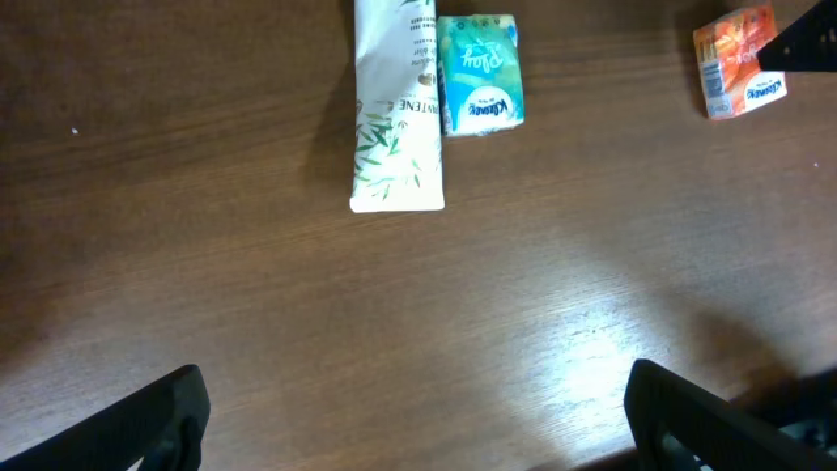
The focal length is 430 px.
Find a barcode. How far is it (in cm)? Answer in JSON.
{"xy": [713, 77], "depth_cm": 33.8}
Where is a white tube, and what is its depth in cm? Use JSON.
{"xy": [399, 131], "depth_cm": 26.3}
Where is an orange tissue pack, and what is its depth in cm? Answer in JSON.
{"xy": [742, 87], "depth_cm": 33.0}
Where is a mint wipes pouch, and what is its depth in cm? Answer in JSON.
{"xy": [484, 109], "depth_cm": 28.5}
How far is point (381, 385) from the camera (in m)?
0.320
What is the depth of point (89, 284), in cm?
26.9
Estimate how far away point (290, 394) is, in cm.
30.5
